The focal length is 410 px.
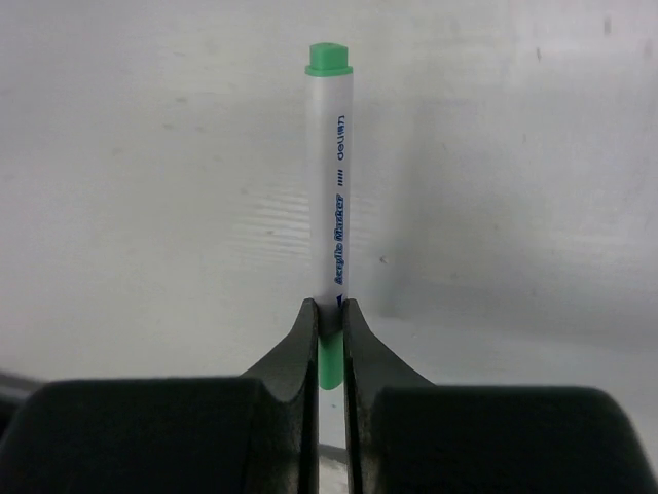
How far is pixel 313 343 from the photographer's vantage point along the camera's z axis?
103 millimetres

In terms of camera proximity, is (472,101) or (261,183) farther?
(261,183)

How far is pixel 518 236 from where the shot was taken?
6.49 inches

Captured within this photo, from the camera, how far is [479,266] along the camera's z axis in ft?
0.57

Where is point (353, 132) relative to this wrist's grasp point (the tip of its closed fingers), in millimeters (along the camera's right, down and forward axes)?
(8, -69, 22)

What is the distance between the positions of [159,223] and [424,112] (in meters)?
0.15

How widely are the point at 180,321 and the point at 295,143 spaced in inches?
4.89

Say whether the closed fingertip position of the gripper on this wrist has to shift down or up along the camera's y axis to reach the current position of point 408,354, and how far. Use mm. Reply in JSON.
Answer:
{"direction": "down", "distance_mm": 31}

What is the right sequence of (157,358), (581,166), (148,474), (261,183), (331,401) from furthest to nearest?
(157,358) → (331,401) → (261,183) → (581,166) → (148,474)

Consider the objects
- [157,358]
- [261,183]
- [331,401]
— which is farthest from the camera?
[157,358]

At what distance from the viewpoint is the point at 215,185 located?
0.654 feet

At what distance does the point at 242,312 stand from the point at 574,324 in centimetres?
15.8

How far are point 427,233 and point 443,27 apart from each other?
0.08 m

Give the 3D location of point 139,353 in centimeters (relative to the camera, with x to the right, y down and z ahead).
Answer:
(-12.3, 6.2, 24.9)

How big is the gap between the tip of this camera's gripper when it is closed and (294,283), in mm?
56

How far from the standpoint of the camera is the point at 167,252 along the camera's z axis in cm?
22.0

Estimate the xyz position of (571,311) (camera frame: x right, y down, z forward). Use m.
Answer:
(0.098, 0.024, 0.168)

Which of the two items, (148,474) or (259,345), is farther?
(259,345)

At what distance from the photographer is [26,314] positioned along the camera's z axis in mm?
270

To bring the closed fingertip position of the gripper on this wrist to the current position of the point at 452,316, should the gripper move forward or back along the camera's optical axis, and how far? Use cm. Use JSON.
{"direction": "forward", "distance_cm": 3.4}

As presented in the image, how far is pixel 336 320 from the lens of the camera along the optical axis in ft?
0.46

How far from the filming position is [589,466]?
30 mm

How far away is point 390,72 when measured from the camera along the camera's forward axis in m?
0.16

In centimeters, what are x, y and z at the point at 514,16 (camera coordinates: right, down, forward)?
(6.4, -8.5, 14.4)

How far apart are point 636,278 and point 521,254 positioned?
0.04m

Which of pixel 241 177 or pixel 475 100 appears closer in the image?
pixel 475 100

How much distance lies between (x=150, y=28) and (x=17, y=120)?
10.5cm
